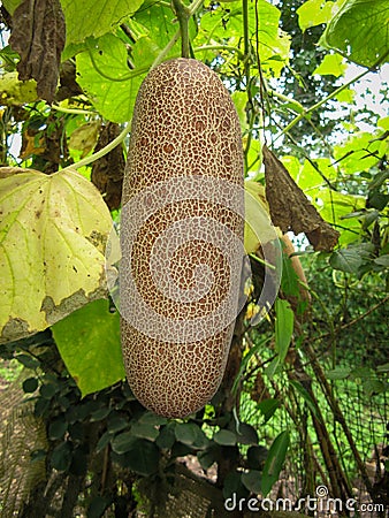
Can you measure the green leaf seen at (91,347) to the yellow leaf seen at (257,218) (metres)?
0.187 metres
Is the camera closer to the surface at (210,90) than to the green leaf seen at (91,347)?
Yes
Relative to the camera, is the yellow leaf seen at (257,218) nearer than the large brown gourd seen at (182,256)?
No
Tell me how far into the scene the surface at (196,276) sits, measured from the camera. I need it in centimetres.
58.4 centimetres
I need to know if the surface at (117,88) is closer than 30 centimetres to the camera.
No
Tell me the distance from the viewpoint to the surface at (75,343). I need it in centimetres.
78.9 centimetres
